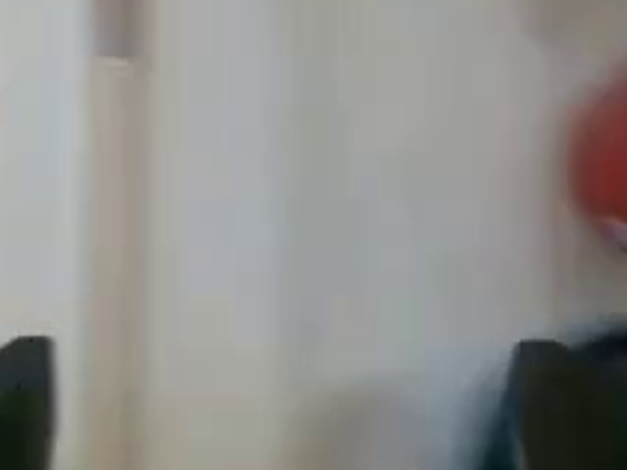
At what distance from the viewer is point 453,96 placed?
1.043 feet

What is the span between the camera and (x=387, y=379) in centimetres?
29.9

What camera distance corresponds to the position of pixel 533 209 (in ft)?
1.030

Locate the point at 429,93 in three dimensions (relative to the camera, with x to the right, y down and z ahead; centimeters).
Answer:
(3.6, -4.6, 31.7)

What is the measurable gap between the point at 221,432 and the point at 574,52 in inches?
6.57

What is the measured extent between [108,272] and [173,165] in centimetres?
5.7

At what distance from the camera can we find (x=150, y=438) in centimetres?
28.7

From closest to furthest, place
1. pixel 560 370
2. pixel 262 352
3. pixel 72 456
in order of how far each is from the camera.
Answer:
1. pixel 560 370
2. pixel 262 352
3. pixel 72 456

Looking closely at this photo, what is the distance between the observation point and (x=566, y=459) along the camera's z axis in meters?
0.098

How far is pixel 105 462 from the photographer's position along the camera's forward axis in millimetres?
326

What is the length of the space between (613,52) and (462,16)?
0.050m

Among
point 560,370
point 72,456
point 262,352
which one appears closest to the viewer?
point 560,370

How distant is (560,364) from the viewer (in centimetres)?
10.2

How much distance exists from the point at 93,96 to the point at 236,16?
2.73 inches

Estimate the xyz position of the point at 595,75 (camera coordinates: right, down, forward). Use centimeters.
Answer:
(9.0, -5.2, 32.4)

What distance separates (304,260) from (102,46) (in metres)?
0.121

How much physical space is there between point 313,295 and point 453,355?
4.6cm

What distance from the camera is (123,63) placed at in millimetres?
355

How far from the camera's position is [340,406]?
29.6 cm

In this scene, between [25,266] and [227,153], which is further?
[25,266]

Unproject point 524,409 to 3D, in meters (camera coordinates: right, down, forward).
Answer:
(0.022, 0.019, 0.108)

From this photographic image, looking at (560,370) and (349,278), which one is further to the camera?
(349,278)
